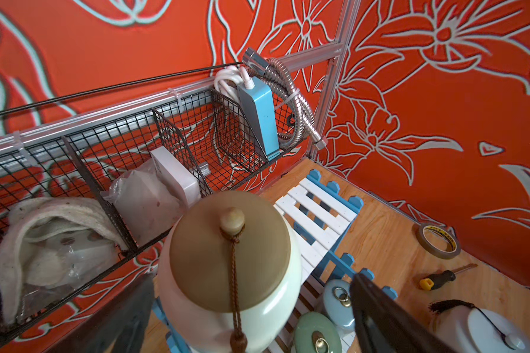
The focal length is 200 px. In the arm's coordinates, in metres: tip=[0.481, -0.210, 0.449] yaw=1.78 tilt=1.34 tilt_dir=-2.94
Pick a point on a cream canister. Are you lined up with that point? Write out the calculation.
Cream canister: pixel (225, 275)
Where the gripper would land, going straight down: (248, 323)
Offset right in the picture: about -0.017 m
Offset up in the picture: about 0.022 m
Picture right, in the arm's axes = (cos(yaw), sin(yaw)) = (cos(1.78), sin(1.78)) = (-0.208, 0.978)
Picture up, in the arm's axes = (-sin(yaw), cos(yaw)) = (-0.978, -0.208)
Move = offset right * picture right + offset up * picture up = -0.017 * (-0.208, 0.978) + 0.022 * (-0.978, -0.208) = (-0.018, -0.021) m
Goal = tip + move = (0.481, -0.210) + (-0.018, -0.021) = (0.463, -0.231) m
Length of the move = sqrt((-0.018)^2 + (-0.021)^2) = 0.028 m
Lined up (within 0.02 m)? 0.028 >= 0.02, so no
